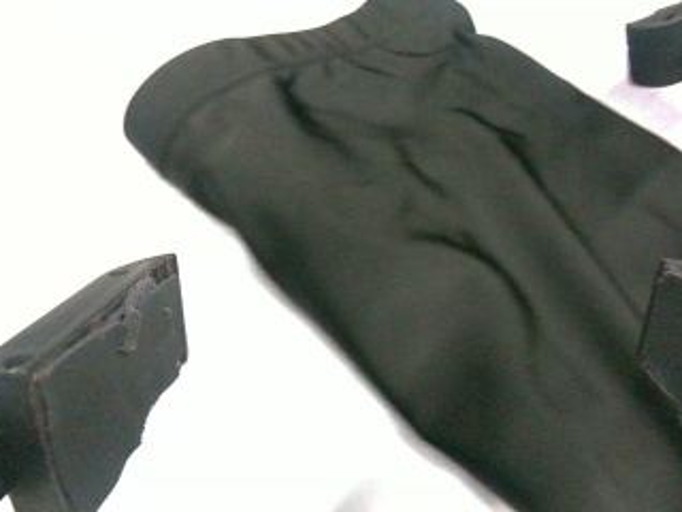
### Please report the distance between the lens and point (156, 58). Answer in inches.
~9.0 inches

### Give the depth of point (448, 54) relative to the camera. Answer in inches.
~8.9 inches

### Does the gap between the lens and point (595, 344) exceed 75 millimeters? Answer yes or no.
Yes

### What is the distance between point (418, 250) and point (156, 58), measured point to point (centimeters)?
~16.3 centimeters

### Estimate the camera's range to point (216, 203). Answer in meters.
~0.172 meters

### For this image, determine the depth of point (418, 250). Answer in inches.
~6.6 inches

